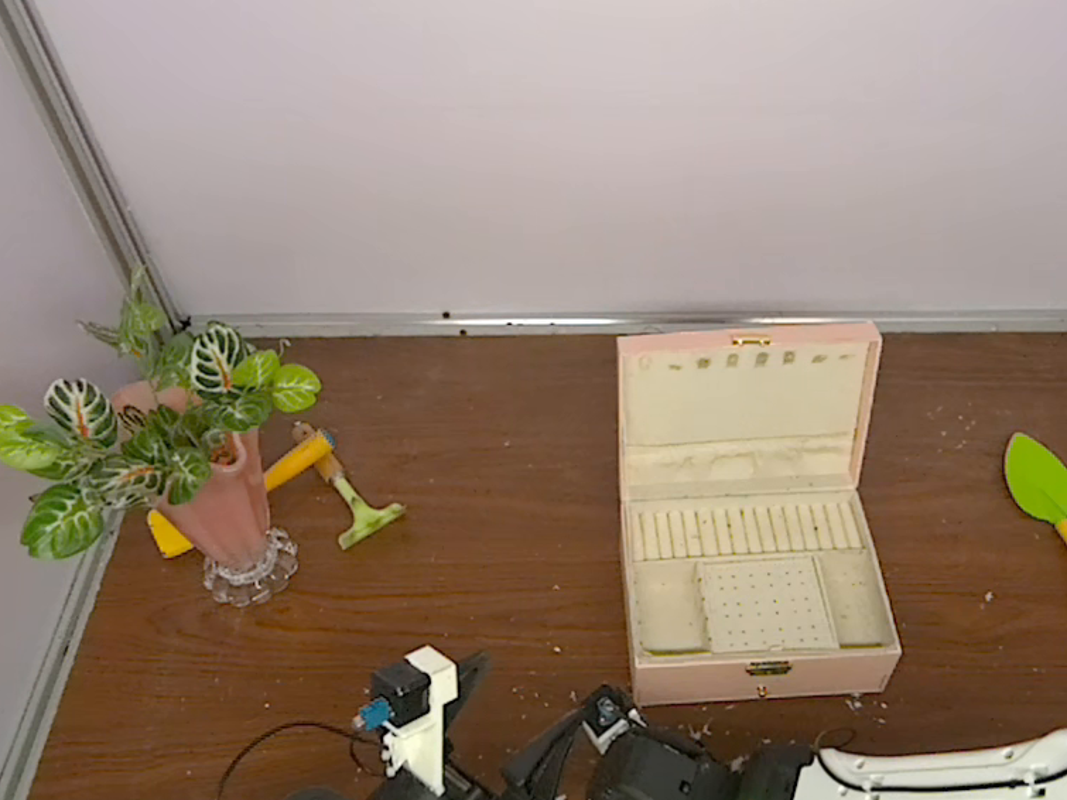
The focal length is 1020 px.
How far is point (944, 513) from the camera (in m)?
1.064
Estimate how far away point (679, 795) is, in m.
0.658
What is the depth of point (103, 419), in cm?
79.9
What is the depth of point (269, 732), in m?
0.581
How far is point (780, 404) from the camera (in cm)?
92.6
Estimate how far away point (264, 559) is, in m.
0.998
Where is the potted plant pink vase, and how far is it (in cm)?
(180, 437), 87.4 cm
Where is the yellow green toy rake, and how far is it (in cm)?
(366, 519), 105.3 cm
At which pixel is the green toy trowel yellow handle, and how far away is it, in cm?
(1039, 481), 109.1 cm
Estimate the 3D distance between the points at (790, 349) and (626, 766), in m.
0.403
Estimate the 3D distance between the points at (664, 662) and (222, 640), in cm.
43.6
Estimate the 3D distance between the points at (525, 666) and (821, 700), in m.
0.274
